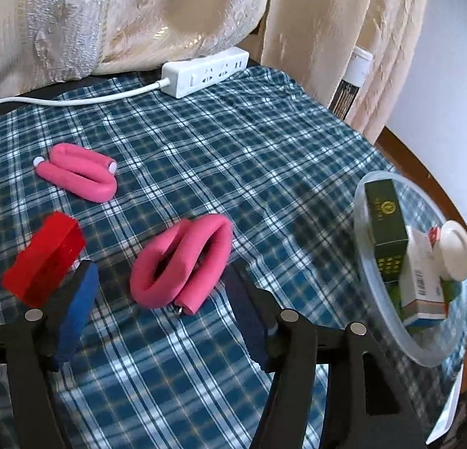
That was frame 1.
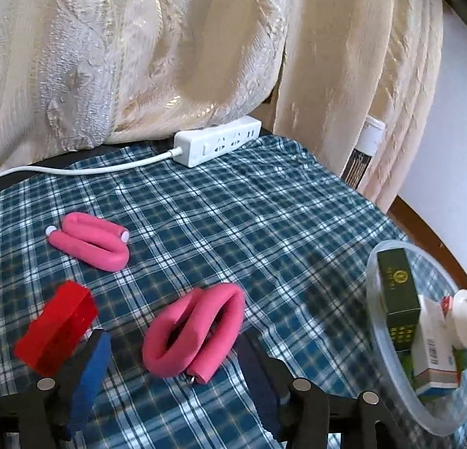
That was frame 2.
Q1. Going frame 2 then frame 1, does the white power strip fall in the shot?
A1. no

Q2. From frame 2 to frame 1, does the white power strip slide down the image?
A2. no

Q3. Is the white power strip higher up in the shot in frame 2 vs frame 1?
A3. no

